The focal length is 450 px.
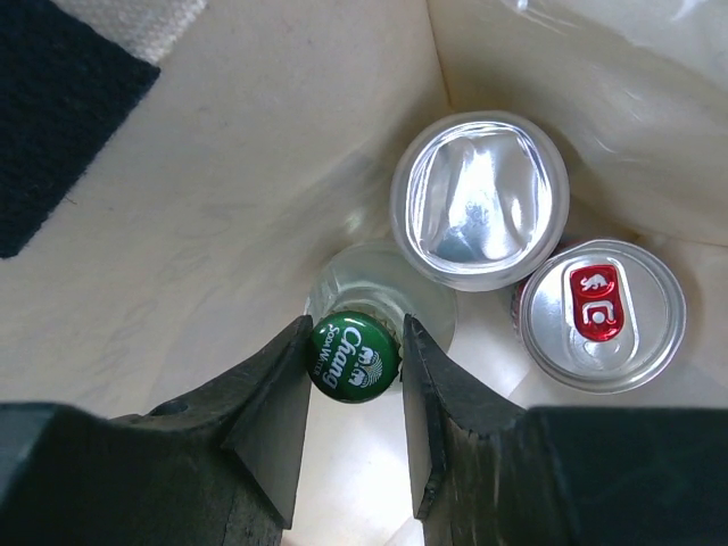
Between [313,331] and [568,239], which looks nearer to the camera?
[313,331]

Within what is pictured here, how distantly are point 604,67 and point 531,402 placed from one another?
21.3cm

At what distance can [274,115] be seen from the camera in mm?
89

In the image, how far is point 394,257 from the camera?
0.562 feet

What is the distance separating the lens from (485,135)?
132 millimetres

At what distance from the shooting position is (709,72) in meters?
0.075

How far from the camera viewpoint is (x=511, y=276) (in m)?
0.140

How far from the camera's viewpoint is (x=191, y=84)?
0.065 meters

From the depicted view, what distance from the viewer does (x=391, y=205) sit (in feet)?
0.474

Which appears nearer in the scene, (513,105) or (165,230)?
(165,230)

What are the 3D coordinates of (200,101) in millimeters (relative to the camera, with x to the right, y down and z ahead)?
(-27, -26, 69)

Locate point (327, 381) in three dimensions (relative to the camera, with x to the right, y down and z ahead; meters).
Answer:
(-0.009, 0.022, 0.090)

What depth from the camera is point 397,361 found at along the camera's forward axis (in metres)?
0.112

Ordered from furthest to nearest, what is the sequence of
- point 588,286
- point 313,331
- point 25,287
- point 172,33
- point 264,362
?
point 588,286 → point 313,331 → point 264,362 → point 25,287 → point 172,33

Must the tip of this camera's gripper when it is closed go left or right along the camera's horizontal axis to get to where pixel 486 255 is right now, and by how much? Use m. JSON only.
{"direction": "right", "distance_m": 0.040}

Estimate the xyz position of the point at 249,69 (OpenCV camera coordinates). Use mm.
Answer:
(-20, -32, 72)

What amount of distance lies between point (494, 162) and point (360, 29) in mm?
61

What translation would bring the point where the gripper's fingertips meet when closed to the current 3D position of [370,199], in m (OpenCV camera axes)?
(0.004, -0.048, 0.034)

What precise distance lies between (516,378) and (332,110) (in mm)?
228

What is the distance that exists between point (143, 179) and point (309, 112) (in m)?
0.039

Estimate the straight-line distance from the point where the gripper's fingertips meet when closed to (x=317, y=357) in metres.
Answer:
0.046

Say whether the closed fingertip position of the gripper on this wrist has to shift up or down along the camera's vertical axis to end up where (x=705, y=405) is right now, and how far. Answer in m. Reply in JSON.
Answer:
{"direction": "down", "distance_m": 0.025}

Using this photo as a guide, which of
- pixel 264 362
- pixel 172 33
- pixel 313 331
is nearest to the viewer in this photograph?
pixel 172 33

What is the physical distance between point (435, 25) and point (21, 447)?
4.64 inches

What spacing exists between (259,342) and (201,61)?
166 millimetres

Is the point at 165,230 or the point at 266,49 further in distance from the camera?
the point at 165,230

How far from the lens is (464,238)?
0.138m
